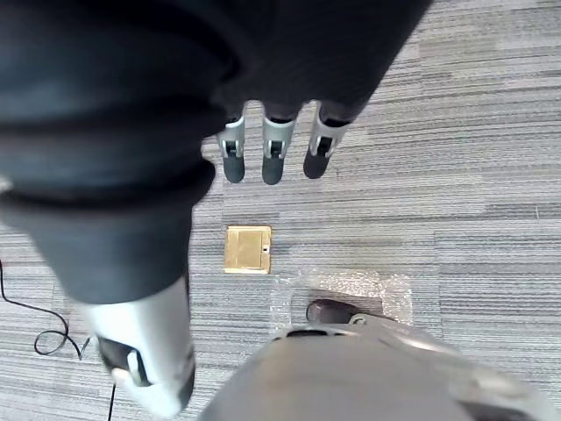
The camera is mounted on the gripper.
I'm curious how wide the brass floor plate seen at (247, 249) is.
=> 111 mm
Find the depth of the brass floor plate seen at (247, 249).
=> 621 mm
